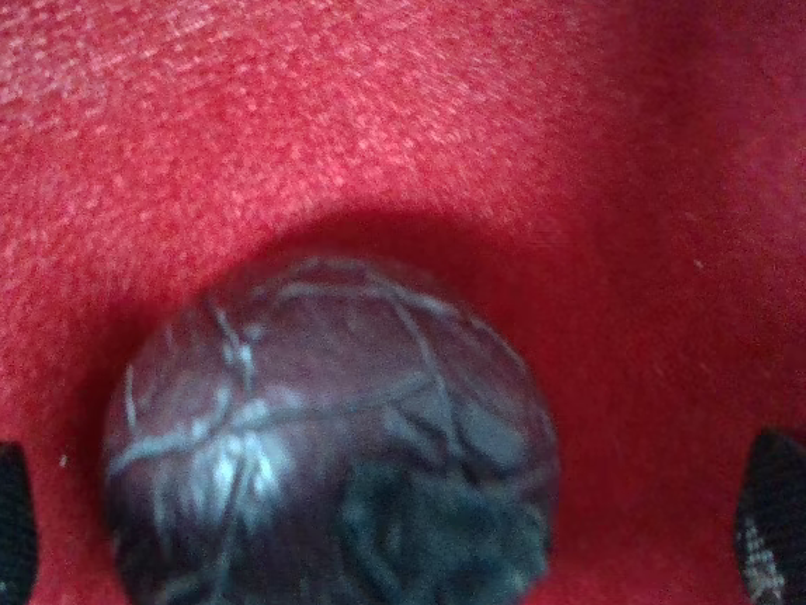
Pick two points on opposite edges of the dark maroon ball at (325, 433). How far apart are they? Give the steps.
Actual span ≈ 5.8 cm
Edges: (106, 433), (555, 433)
Span in the image = 555 − 106 = 449 px
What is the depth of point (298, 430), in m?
0.095
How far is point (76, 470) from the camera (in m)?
0.149
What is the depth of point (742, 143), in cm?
14.7
